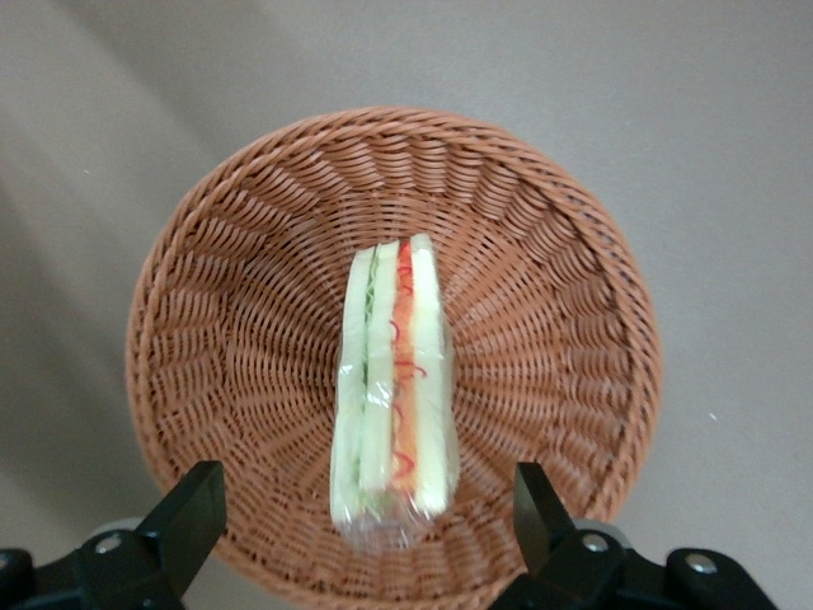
Query: In the real world, how long is the sandwich? No need to be exact. Reply in plain English.
Result: Taking its longest dimension, the sandwich measures about 16 cm.
Query: Edge to edge, how wide is the sandwich? No need to be exact. Reply in plain English.
Result: The span of the sandwich from edge to edge is 5 cm.
Query: From this vantage point, how far off is the sandwich? No need to be exact. Reply in plain English.
Result: The sandwich has a depth from the camera of 22 cm.
